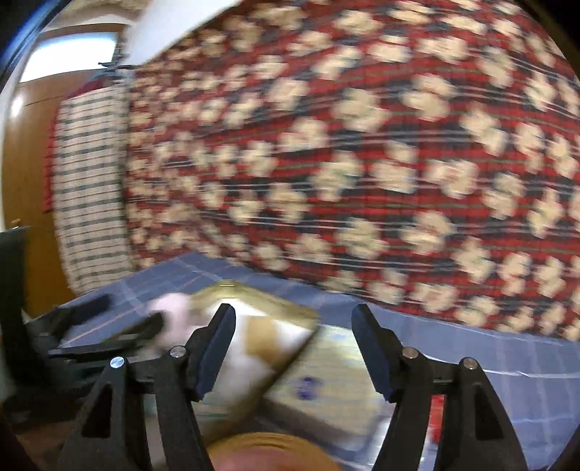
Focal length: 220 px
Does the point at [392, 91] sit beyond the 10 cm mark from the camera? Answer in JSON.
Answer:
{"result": true}
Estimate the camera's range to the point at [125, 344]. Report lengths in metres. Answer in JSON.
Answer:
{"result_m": 0.100}
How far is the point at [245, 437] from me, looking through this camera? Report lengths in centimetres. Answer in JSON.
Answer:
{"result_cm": 12.6}
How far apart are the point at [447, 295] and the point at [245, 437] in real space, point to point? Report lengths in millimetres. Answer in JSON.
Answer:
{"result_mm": 367}
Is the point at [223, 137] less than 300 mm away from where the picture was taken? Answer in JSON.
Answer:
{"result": false}
